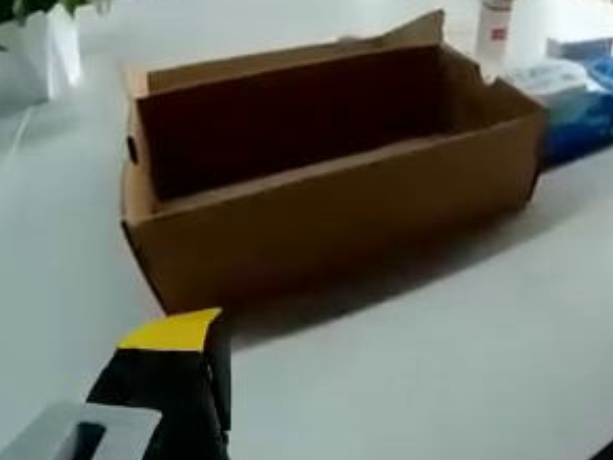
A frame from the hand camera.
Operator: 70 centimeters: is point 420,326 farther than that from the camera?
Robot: Nope.
